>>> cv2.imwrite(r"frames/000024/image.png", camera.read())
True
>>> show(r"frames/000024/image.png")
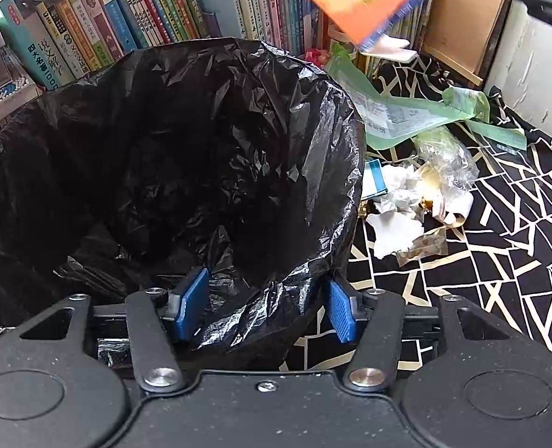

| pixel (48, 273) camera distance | 9.4 inches. |
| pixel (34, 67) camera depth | 9.5 inches. |
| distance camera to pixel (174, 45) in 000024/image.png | 10.5 inches. |
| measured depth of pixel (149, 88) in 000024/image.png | 11.0 inches. |
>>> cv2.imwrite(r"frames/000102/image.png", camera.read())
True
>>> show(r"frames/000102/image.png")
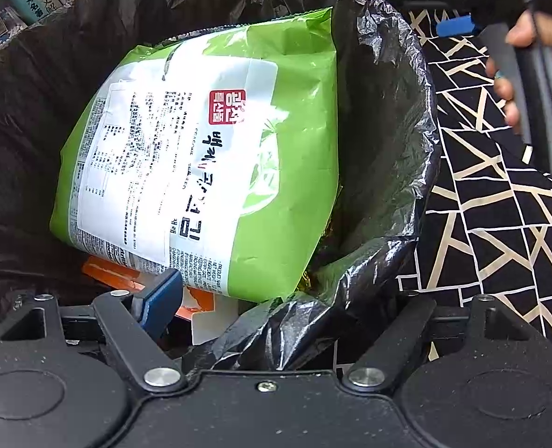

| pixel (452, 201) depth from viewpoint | 14.0 inches. |
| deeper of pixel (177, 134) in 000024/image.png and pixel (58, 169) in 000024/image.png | Pixel (177, 134) in 000024/image.png. |
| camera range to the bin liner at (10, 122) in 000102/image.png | 7.3 inches. |
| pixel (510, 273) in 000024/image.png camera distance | 15.3 inches. |
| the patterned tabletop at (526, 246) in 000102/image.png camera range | 12.5 inches. |
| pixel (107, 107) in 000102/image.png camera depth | 8.2 inches. |
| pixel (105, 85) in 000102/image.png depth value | 8.4 inches. |
